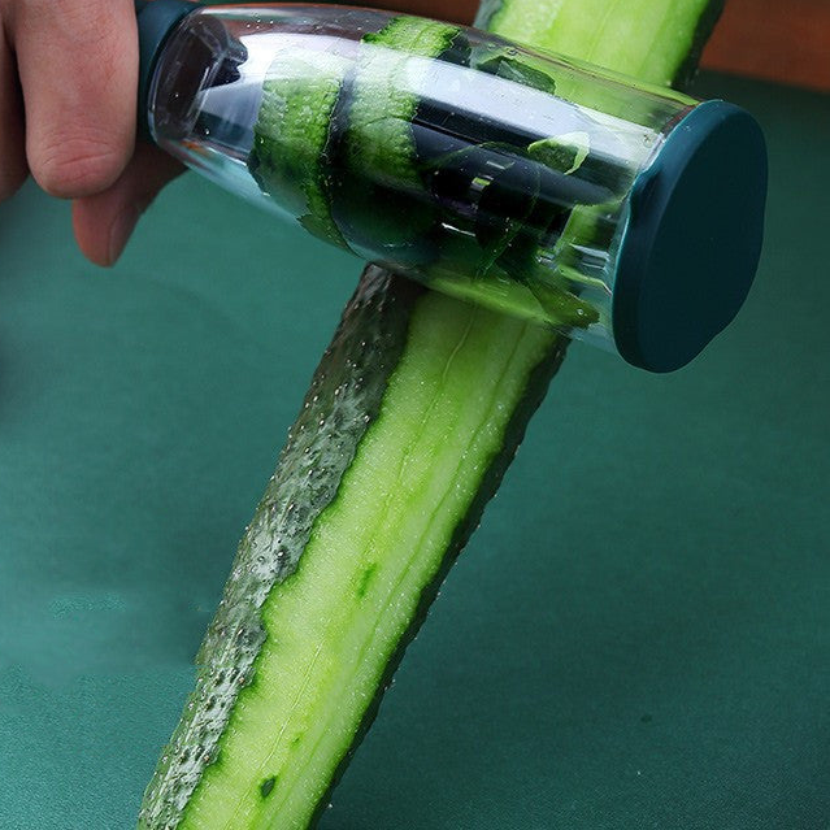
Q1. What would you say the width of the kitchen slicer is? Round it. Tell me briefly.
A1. Just about 4 centimetres.

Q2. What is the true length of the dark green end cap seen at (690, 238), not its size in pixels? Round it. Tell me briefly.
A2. Roughly 5 centimetres at its longest.

